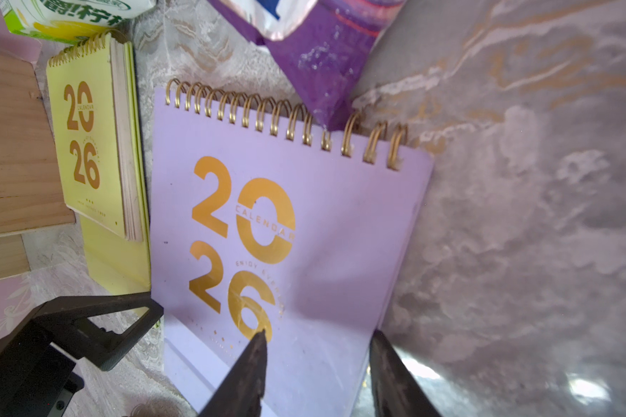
Alignment to the gold spiral at <234, 101>, two components please: lateral and vertical. Say it as you would aloud.
Answer: two inches left, then three inches up
how much do we translate the arm in the plane perpendicular to the gripper's axis to target the purple snack packet at <320, 55>
Say it as you would aloud.
Answer: zero inches right, then four inches up
